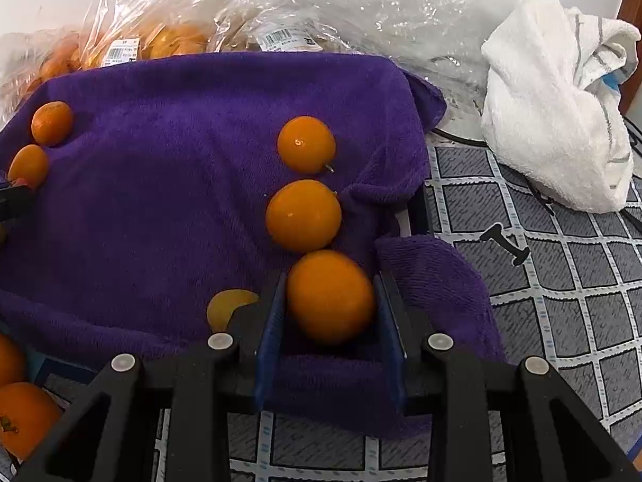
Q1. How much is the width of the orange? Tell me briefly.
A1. The orange has a width of 31 millimetres.

